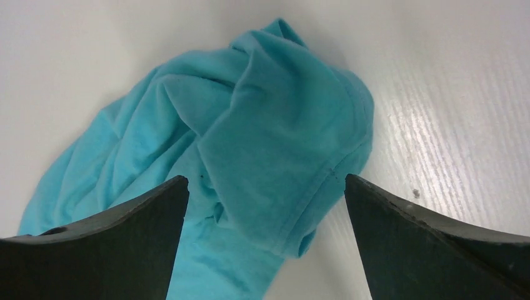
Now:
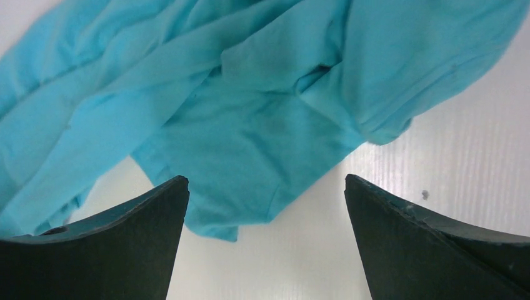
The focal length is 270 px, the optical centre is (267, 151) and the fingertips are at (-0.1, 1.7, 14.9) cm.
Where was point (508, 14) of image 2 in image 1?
[349, 116]
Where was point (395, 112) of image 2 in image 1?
[292, 230]
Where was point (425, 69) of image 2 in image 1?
[304, 179]
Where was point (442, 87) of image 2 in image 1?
[329, 190]
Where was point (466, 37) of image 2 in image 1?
[326, 142]
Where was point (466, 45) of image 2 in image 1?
[331, 149]
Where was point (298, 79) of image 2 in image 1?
[211, 210]
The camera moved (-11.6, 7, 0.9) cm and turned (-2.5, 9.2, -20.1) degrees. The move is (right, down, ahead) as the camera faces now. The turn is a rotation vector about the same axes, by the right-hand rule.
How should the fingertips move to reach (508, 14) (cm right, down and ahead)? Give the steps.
In image 1: (349, 116)
Lens distortion: small
Corrected for the turn = (349, 116) rotated by (2.5, -9.2, 20.1) degrees = (313, 128)
Disparity in x = 313 − 508 = -195 px
Pixels from centre = 313 − 267 = 46 px
Depth = (focal length × move right − pixels from centre × move ahead) ÷ disparity = (270 × (-11.6) − 46 × 0.9) ÷ (-195) = (-3132 − 41.4) ÷ (-195) = -3173.4 ÷ (-195) = 16.3 cm
Right of the camera ≈ 14.7 cm
Down from the camera ≈ -8.4 cm
Offset = (right, down, depth) − fingertips = (14.7, -8.4, 16.3) − (-0.1, 1.7, 14.9) = (14.8, -10.1, 1.4) cm
Between the fingers? no
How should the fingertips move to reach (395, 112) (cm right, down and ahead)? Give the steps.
In image 1: (292, 230)
Lens distortion: small
Corrected for the turn = (292, 230) rotated by (2.5, -9.2, 20.1) degrees = (223, 214)
Disparity in x = 223 − 395 = -172 px
Pixels from centre = 223 − 267 = -44 px
Depth = (focal length × move right − pixels from centre × move ahead) ÷ disparity = (270 × (-11.6) − (-44) × 0.9) ÷ (-172) = (-3132 − (-39.6)) ÷ (-172) = -3092.4 ÷ (-172) = 18.0 cm
Right of the camera ≈ 8.7 cm
Down from the camera ≈ -2.6 cm
Offset = (right, down, depth) − fingertips = (8.7, -2.6, 18.0) − (-0.1, 1.7, 14.9) = (8.8, -4.3, 3.1) cm
Between the fingers? no
